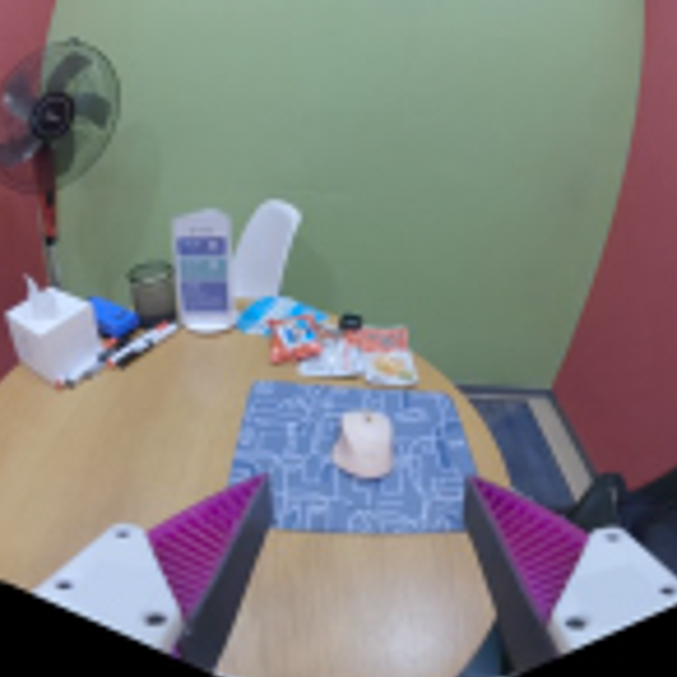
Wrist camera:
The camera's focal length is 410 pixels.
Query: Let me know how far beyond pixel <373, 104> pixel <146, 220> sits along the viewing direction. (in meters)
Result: 0.20
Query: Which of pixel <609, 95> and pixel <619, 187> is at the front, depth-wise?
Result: pixel <609, 95>
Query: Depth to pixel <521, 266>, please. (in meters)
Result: 1.48
